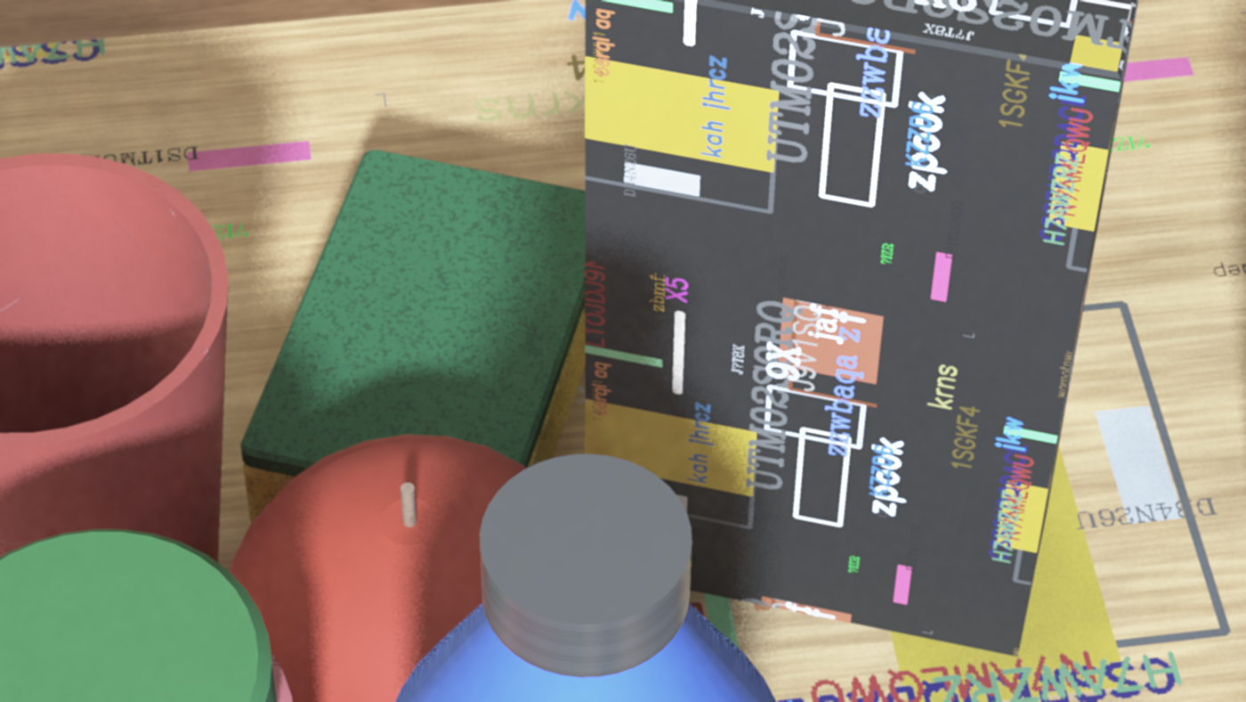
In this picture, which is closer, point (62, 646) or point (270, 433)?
point (62, 646)

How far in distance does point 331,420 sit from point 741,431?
9.2cm

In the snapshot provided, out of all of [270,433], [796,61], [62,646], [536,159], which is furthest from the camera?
[536,159]

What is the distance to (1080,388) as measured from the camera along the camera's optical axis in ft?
2.364

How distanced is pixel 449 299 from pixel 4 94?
14.2 cm

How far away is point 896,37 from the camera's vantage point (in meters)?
0.550

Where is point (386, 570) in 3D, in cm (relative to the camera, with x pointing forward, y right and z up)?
(60.2, -4.3, -4.0)

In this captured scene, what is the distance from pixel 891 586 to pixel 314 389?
0.415 ft

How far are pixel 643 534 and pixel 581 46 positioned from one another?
33.9 cm

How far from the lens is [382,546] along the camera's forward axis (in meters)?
0.604

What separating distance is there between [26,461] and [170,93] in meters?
0.208

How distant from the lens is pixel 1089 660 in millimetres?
674

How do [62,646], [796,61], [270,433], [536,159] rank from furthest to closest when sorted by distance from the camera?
[536,159], [270,433], [796,61], [62,646]

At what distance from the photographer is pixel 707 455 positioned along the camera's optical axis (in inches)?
25.50

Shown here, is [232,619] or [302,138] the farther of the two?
[302,138]

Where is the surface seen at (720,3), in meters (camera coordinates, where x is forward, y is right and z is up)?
(0.554, 0.016, 0.059)

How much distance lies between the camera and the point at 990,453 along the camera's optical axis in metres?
0.626

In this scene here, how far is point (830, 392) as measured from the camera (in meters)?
0.624

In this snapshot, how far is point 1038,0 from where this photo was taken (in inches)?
21.85

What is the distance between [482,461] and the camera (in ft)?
2.049

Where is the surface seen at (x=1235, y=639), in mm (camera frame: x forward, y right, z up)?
(678, 127, -60)

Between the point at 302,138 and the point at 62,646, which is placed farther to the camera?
the point at 302,138

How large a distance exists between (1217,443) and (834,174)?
16.9 centimetres
